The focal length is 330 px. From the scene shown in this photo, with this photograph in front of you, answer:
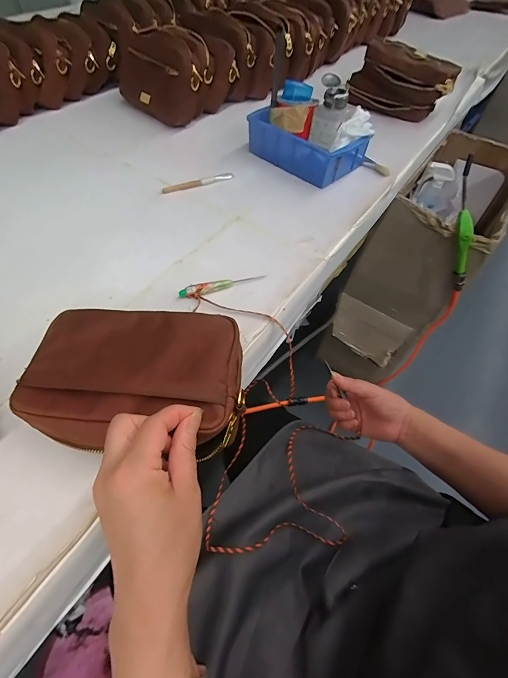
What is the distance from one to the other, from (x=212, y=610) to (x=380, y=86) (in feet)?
3.27

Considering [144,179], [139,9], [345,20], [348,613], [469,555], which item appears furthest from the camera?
[345,20]

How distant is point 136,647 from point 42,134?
852mm

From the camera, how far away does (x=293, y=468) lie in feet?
1.50

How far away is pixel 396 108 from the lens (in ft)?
2.48

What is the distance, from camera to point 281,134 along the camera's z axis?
0.57 metres

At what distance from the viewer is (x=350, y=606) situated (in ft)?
1.12

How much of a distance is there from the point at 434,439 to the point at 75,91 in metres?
0.98

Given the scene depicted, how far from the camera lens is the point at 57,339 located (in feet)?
1.00

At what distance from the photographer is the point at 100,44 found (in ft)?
2.39

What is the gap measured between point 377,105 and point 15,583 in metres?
1.01

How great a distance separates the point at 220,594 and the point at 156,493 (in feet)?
0.85

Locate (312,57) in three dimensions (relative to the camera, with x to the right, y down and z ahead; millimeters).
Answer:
(148, -715, 832)

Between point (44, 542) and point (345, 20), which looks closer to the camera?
point (44, 542)

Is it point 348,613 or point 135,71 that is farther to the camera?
point 135,71

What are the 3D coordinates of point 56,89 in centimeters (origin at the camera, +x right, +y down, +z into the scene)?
(-42.4, -53.6, 70.4)

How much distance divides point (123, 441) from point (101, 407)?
0.06 meters

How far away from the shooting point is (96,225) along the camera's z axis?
0.51m

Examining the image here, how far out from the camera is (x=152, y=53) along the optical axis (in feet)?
2.14

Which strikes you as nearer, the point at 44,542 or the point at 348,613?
the point at 44,542

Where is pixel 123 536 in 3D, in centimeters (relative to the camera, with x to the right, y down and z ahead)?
(-7.8, 11.8, 19.6)

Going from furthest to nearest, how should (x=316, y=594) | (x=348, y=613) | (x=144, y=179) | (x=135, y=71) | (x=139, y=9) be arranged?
(x=139, y=9) > (x=135, y=71) > (x=144, y=179) > (x=316, y=594) > (x=348, y=613)

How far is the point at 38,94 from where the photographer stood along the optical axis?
67.9 cm
